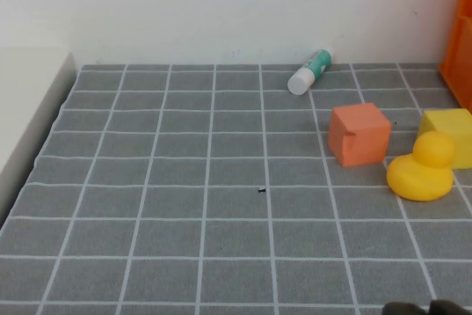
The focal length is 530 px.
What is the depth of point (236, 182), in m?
0.451
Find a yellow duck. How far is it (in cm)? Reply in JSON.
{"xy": [419, 175], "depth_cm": 41.2}
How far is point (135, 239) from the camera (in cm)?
40.0
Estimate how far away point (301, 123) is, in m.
0.522
